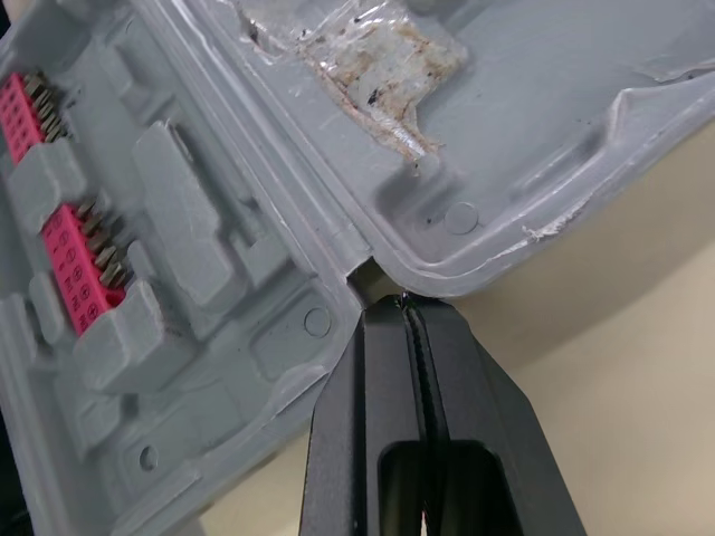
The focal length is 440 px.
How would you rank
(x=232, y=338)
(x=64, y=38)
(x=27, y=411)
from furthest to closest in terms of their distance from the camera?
(x=64, y=38) > (x=27, y=411) > (x=232, y=338)

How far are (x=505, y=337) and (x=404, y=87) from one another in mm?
69

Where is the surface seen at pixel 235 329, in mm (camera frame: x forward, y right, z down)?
(121, -34, 17)

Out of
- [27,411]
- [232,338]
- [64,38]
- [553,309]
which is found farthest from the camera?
[64,38]

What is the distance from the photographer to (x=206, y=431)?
0.395ft

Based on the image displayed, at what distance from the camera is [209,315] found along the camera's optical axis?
0.407 feet

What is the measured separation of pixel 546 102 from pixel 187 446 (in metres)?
0.129

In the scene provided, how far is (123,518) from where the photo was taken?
11.5 cm

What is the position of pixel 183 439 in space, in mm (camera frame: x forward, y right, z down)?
(123, -49, 48)

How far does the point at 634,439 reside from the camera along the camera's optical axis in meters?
0.088

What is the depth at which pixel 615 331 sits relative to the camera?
9.2 centimetres

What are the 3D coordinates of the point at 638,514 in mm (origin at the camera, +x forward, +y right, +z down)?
(86, 56, 49)

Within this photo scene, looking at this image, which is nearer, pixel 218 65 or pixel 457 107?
pixel 457 107

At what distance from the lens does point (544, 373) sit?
96 millimetres

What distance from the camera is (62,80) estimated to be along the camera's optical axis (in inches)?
7.32

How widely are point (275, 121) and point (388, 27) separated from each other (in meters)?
0.041

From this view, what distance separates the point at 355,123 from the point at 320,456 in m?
0.081

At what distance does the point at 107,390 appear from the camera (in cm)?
13.0

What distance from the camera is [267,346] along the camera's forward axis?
0.385ft

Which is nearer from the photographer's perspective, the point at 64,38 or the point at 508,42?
the point at 508,42

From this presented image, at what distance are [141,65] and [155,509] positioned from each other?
5.84 inches

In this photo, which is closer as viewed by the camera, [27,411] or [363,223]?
[363,223]

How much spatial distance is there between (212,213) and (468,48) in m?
0.081
